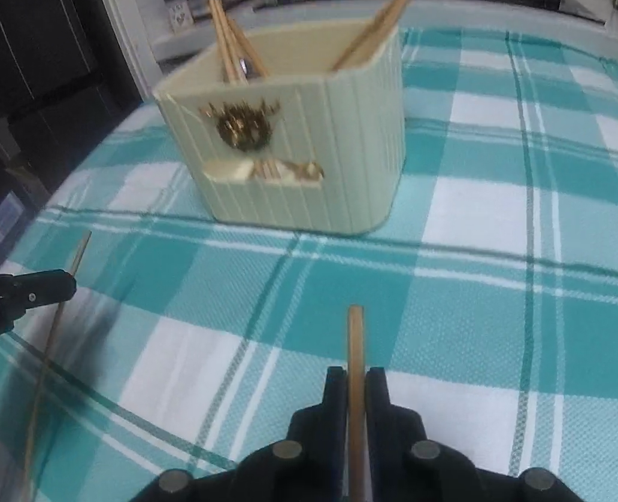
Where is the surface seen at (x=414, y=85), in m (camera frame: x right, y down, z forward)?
(0.124, -0.208, 0.410)

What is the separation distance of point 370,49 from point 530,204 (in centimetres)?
17.3

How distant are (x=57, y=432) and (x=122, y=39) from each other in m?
0.819

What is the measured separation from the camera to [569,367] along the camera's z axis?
16.4cm

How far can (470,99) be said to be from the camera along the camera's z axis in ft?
1.205

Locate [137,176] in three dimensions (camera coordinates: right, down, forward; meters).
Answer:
(-0.208, -0.092, 0.404)

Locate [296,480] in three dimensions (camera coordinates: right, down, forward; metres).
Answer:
(-0.004, 0.050, 0.070)

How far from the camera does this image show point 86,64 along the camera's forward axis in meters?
0.767

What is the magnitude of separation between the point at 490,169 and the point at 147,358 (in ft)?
1.017

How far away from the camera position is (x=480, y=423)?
0.161 m

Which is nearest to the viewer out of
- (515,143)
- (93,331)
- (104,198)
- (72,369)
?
(72,369)

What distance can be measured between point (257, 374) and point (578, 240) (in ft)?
0.797

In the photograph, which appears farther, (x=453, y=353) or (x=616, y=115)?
(x=616, y=115)

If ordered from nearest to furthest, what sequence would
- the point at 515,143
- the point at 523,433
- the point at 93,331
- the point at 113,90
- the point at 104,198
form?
the point at 523,433, the point at 93,331, the point at 515,143, the point at 104,198, the point at 113,90

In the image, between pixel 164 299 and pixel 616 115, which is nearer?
pixel 164 299

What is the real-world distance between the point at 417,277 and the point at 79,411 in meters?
0.263

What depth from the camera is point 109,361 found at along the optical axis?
23.9 cm

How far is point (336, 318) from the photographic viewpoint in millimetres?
224

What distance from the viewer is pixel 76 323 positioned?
27.2cm

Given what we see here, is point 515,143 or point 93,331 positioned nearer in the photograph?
point 93,331

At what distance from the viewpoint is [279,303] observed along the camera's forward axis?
24.0cm

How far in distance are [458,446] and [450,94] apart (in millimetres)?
375

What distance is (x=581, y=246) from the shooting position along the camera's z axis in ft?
0.701
